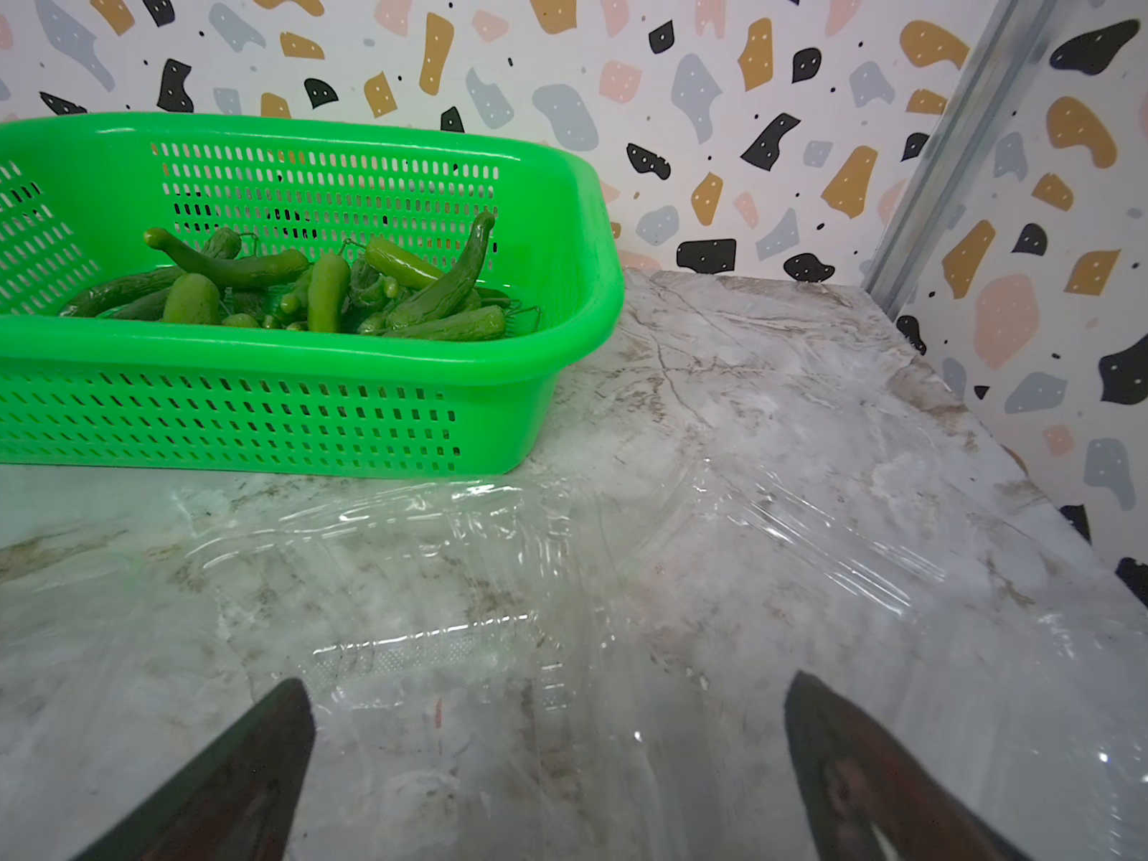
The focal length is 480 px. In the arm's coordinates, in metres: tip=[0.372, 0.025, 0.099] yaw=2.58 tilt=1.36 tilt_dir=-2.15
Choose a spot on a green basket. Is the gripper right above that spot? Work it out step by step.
Green basket: at (11, 213)
Spot straight below the gripper: (532, 834)
Gap right in the image ≈ -0.327 m
Gap up in the image ≈ 0.256 m
Image right, in the arm's axes = (cos(yaw), sin(yaw)) = (cos(2.58), sin(2.58)) = (-0.846, 0.533)
Image up, in the arm's axes = (-sin(yaw), cos(yaw)) = (-0.533, -0.846)
Move = gap right · image right + gap up · image up = -0.327 · (-0.846, 0.533) + 0.256 · (-0.533, -0.846) = (0.140, -0.391) m
Target = tip + move = (0.372, 0.025) + (0.140, -0.391) = (0.512, -0.366) m
Length of the move = √(0.140² + (-0.391)²) = 0.415 m
Lined up (within 0.02 m)? 0.415 ≥ 0.02, so no
